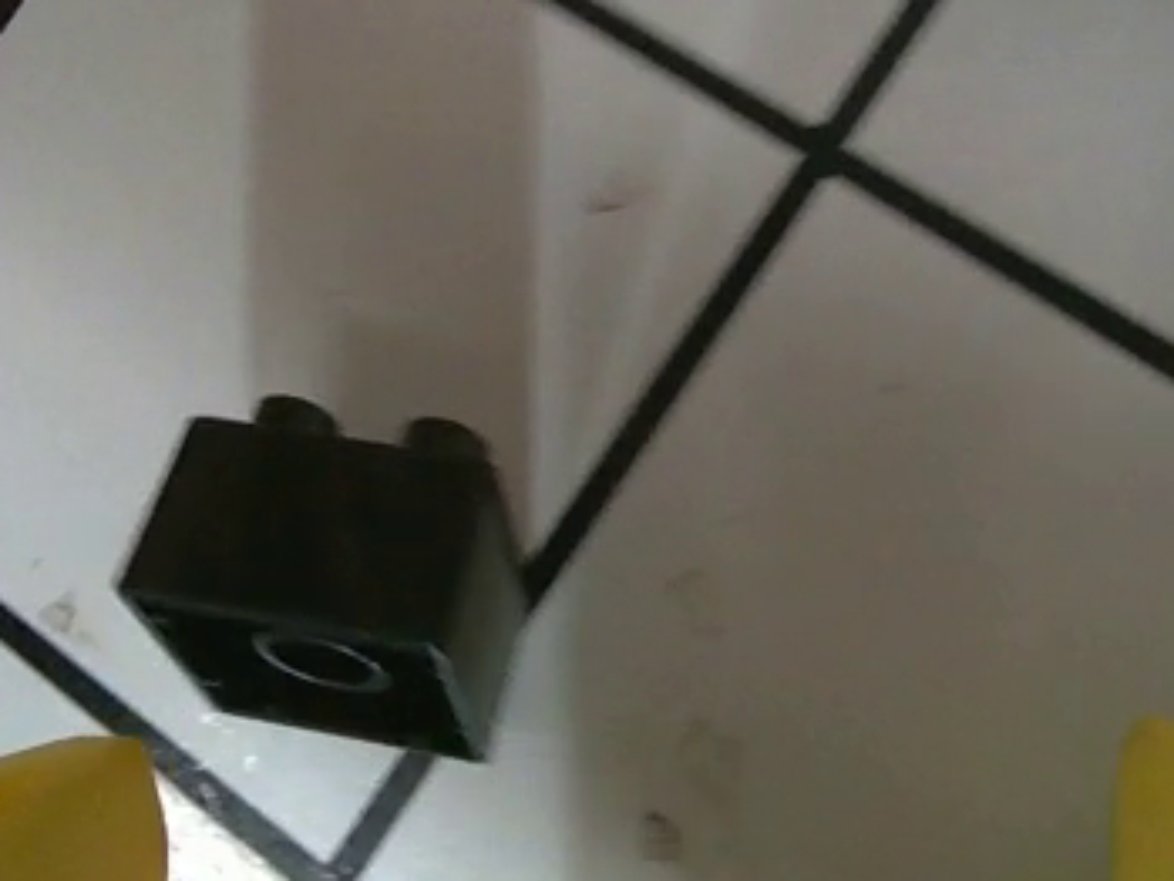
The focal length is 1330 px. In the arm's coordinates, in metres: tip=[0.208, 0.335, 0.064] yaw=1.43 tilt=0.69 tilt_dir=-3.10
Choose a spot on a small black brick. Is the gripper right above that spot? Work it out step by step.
Small black brick: pixel (334, 580)
Where the gripper would land: (699, 726)
Gap right in the image ~ -0.029 m
Gap up in the image ~ 0.016 m
Image right, in the arm's axes = (cos(yaw), sin(yaw)) = (cos(1.43), sin(1.43)) = (0.140, 0.990)
Image up, in the arm's axes = (-sin(yaw), cos(yaw)) = (-0.990, 0.140)
Move = gap right * image right + gap up * image up = -0.029 * (0.140, 0.990) + 0.016 * (-0.990, 0.140) = (-0.020, -0.026) m
Target = tip + move = (0.208, 0.335) + (-0.020, -0.026) = (0.188, 0.309) m
Distance to move = sqrt((-0.020)**2 + (-0.026)**2) = 0.033 m
Lined up (within 0.02 m)? 0.033 >= 0.02, so no
